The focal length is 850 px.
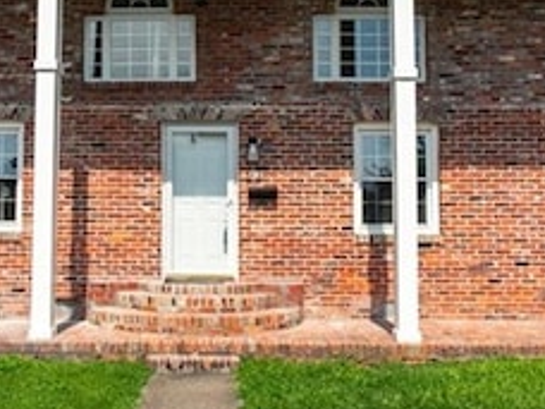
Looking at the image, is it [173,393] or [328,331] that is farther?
[328,331]

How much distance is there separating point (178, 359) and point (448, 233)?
4.21 m

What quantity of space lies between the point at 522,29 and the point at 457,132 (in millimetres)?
1548

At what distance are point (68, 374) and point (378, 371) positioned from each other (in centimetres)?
279

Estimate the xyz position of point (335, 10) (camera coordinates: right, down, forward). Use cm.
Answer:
(81, -250, 1088)

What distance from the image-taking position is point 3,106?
10.7 m

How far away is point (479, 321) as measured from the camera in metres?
10.8

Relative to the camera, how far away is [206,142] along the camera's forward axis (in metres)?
10.9

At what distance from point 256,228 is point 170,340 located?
2.69 metres

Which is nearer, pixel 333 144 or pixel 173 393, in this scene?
pixel 173 393

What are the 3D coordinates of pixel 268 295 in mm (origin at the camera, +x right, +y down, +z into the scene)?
(-60, 1035, 10157)

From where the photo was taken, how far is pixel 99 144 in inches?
426

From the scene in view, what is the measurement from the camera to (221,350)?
8.48 meters

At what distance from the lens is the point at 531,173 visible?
10982mm

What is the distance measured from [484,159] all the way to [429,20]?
1.88 meters

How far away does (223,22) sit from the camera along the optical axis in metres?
10.8

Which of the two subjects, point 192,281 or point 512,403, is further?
point 192,281

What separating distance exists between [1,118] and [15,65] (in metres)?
0.71

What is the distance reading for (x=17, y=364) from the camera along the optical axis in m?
8.02

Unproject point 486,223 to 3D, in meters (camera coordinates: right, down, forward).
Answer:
(2.65, 0.21, 10.98)

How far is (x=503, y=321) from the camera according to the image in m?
10.8
